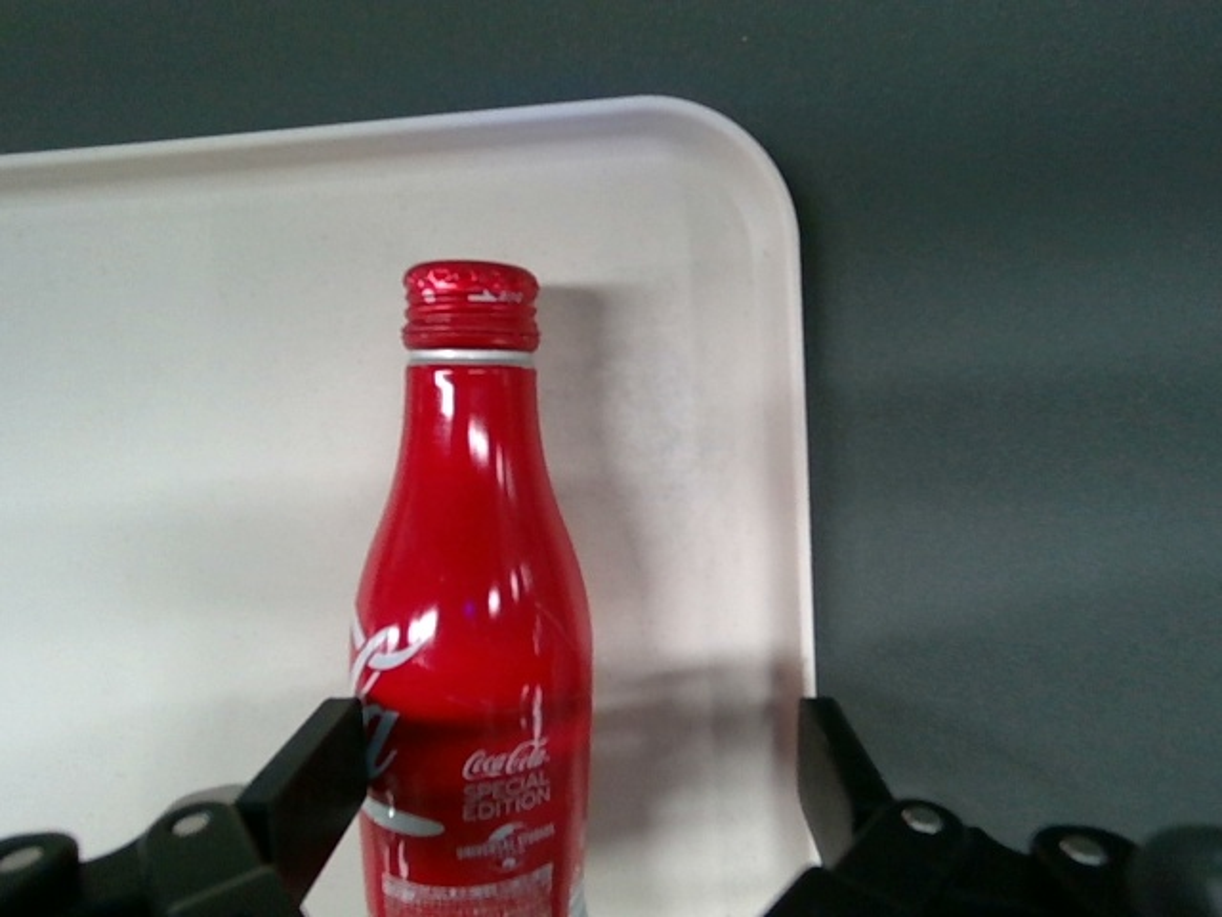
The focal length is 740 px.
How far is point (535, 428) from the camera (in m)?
0.156
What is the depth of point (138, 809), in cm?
20.4
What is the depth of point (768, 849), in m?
0.193
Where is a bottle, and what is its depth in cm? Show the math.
Location: (468, 660)
Edges: (359, 589), (583, 589)
Span in pixels = 583 - 359 = 224 px
True span ≈ 4.5 cm
Distance from the camera = focal length * true span / span in pixels = 740 * 4.5 / 224 = 14.9 cm
